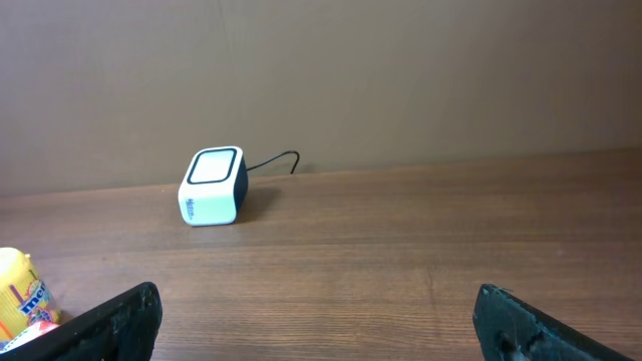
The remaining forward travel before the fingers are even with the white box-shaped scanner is 0.36 m.
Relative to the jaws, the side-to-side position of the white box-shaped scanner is 0.16 m left.
